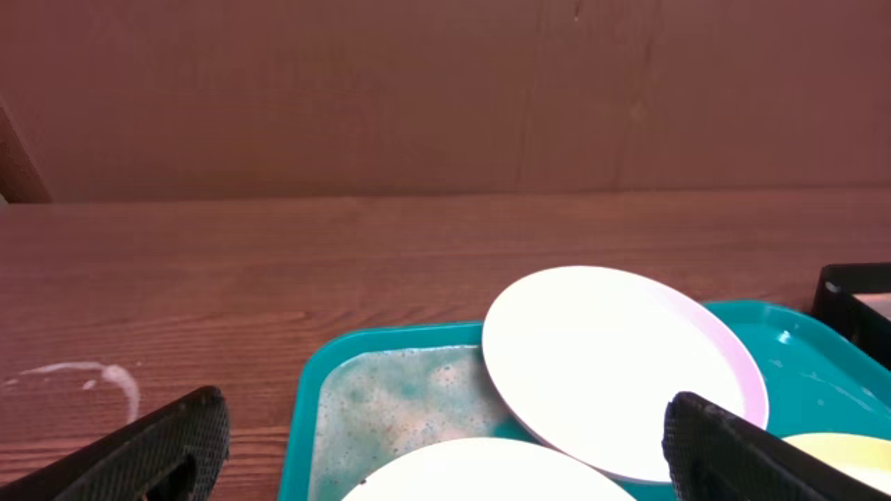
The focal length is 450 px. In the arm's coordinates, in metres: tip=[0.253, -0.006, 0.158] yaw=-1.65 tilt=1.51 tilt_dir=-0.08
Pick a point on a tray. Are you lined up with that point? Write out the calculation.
Tray: at (827, 382)
Spot straight below the gripper: below the image
Offset right in the image: about 0.283 m
Offset up in the image: about 0.174 m
Image right, in the arm's axes = (cos(yaw), sin(yaw)) = (cos(-1.65), sin(-1.65)) = (-0.079, -0.997)
Image up, in the arm's axes = (-sin(yaw), cos(yaw)) = (0.997, -0.079)
Move = offset right * image right + offset up * image up = 0.283 * (-0.079, -0.997) + 0.174 * (0.997, -0.079) = (0.151, -0.296) m
Goal = tip + move = (0.253, -0.006) + (0.151, -0.296) = (0.404, -0.302) m
Distance to move = sqrt(0.151^2 + (-0.296)^2) = 0.332 m
Lined up (within 0.02 m)? 0.332 >= 0.02, so no
